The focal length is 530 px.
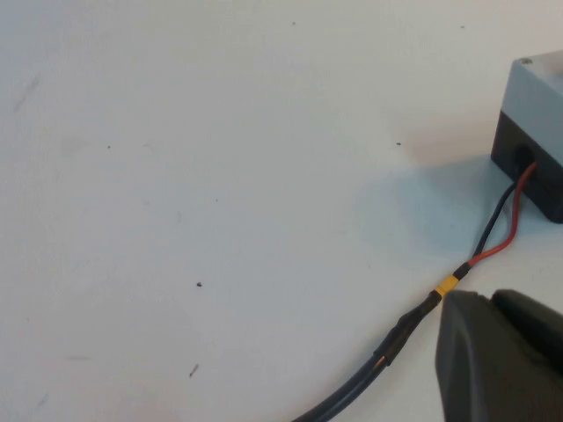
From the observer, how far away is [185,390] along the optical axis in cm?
24.9

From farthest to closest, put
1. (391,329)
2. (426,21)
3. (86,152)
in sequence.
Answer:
(426,21), (86,152), (391,329)

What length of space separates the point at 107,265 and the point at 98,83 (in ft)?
0.725

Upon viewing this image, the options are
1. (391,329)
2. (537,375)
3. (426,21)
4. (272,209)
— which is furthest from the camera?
(426,21)

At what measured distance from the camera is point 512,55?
1.428 feet

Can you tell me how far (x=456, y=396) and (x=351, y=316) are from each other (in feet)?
0.549

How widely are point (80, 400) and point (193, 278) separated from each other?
0.272 feet

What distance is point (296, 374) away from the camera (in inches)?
9.81

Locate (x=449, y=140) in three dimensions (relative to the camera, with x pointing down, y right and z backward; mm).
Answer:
(-53, 118, -364)

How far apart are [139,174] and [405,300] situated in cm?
20.2

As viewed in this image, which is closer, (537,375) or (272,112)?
(537,375)

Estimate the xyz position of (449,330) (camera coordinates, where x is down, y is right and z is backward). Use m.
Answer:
(0.023, 0.035, -0.108)

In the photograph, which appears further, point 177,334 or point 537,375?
point 177,334

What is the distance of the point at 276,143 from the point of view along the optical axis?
38.1 cm

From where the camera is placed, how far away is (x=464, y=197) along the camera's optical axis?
0.323 m

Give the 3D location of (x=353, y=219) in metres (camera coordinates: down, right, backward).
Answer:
(0.001, 0.046, -0.318)

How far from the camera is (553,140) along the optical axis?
10.92 inches

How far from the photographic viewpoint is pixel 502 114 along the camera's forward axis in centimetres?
31.6

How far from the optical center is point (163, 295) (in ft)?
0.954

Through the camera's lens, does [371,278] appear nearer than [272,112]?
Yes

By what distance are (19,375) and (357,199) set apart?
8.22 inches

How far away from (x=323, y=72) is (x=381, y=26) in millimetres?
94

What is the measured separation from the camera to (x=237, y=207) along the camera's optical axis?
0.336 m
